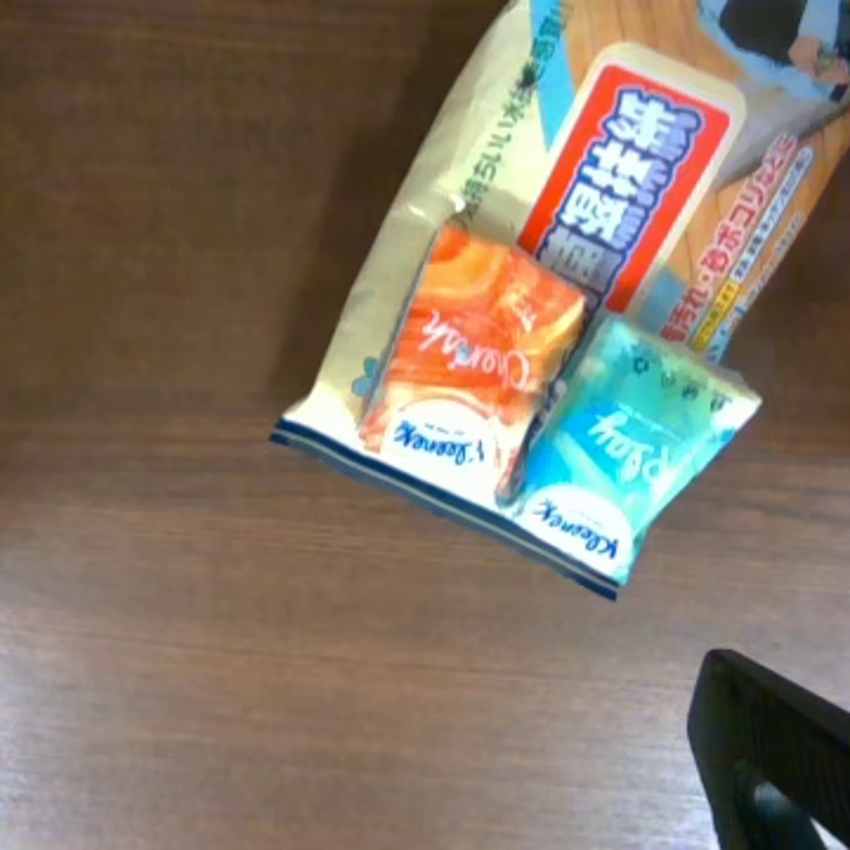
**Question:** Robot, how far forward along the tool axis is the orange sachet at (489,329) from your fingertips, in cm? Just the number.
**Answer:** 15.9

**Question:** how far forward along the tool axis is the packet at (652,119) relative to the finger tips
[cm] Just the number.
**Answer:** 18.9

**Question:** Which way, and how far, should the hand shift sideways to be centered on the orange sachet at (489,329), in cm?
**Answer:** right: 5.3

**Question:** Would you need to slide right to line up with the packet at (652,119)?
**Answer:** Yep.

